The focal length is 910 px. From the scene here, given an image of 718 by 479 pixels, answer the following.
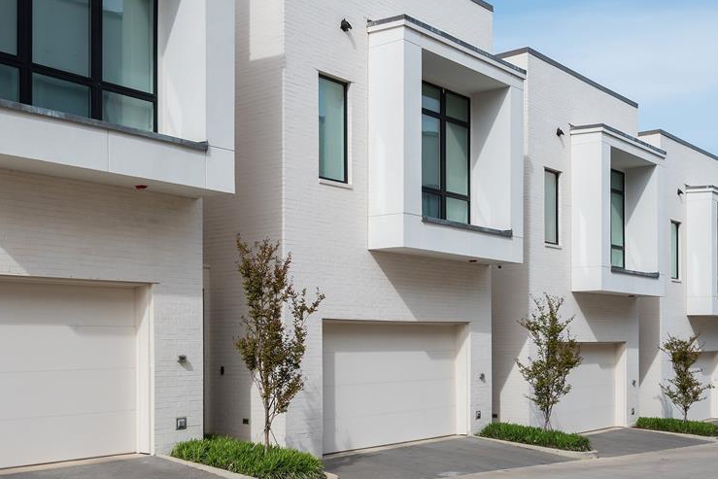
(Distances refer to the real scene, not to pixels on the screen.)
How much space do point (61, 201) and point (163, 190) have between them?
162 cm

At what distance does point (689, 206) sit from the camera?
31.7 m

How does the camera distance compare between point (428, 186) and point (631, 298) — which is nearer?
point (428, 186)

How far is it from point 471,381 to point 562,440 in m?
2.20

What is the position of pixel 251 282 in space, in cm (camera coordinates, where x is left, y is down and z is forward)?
(164, 65, 1385)

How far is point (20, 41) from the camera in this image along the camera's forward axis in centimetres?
1135

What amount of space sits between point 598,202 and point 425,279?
24.0 ft

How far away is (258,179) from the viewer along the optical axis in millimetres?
15634

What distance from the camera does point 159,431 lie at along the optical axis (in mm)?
13173

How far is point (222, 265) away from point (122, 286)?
9.93ft

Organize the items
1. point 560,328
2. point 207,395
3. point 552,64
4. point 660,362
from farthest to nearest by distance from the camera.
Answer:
point 660,362 > point 552,64 > point 560,328 > point 207,395

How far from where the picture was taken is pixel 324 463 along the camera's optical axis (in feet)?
49.9

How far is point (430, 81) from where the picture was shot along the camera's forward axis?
18.8m

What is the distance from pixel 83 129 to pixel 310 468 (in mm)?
5721

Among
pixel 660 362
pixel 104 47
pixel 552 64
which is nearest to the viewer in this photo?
pixel 104 47

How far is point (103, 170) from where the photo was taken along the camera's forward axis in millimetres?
11580

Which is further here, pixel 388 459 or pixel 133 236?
pixel 388 459

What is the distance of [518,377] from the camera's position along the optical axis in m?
21.9

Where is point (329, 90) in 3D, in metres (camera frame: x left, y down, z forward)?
(0.53, -2.70, 16.63)

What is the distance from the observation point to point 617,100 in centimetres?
2731

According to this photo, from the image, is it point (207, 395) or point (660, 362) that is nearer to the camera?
point (207, 395)

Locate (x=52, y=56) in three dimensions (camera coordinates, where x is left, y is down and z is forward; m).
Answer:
(3.99, -2.38, 11.80)

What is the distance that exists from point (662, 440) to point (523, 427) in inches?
246
